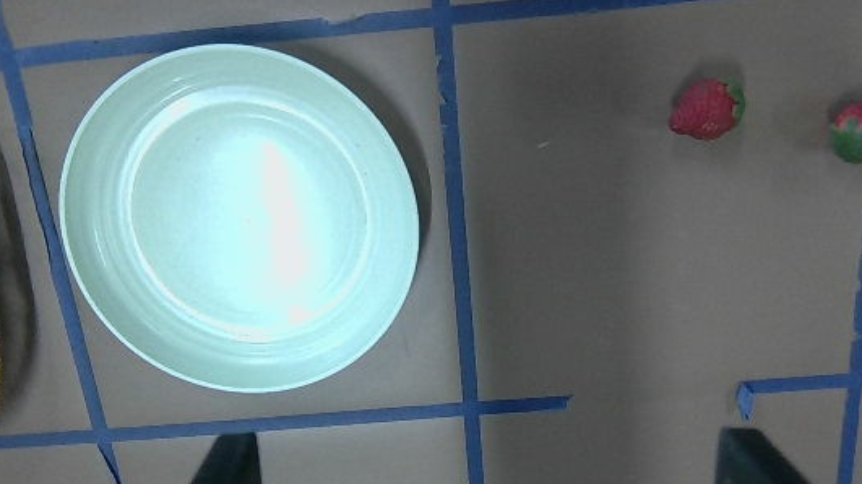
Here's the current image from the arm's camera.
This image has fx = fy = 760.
If I'm the end effector, what's the offset to the strawberry seen at <708, 109> from my fingertips in cm? No need to be exact.
=> 12 centimeters to the right, then 7 centimeters up, then 25 centimeters forward
To center the gripper on the plate seen at <241, 218>, go left or right?
=> Left
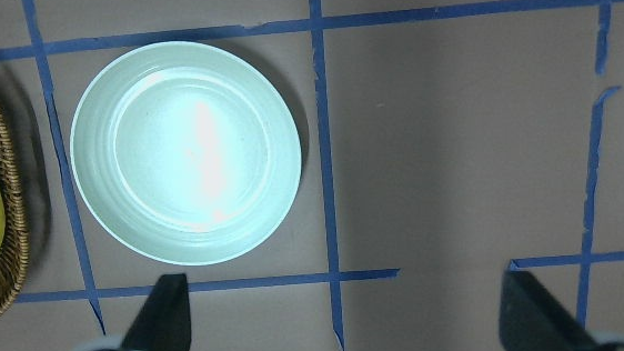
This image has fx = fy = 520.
To center the gripper on the plate seen at <184, 144>, go left or right?
=> Left
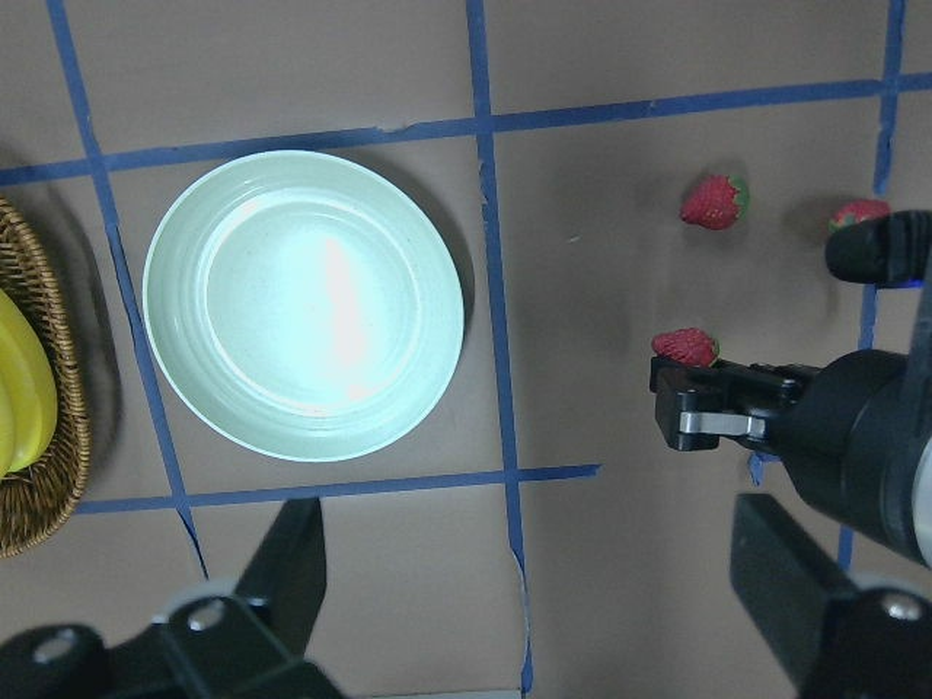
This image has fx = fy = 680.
To center the gripper on the plate seen at <302, 297>, go left or right?
=> Left
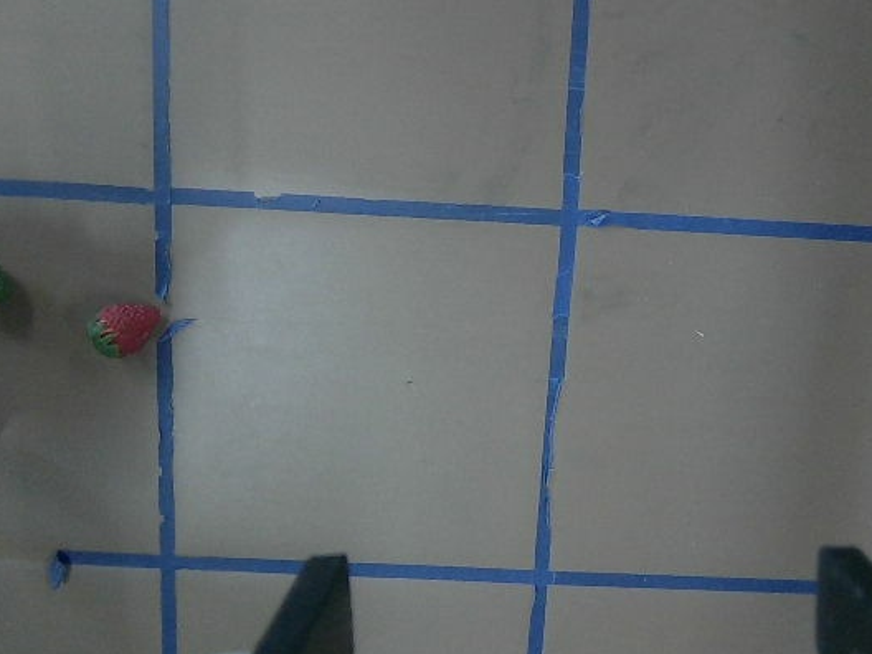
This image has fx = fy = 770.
To center the gripper on the strawberry seen at <119, 327>, go left or right?
=> Left
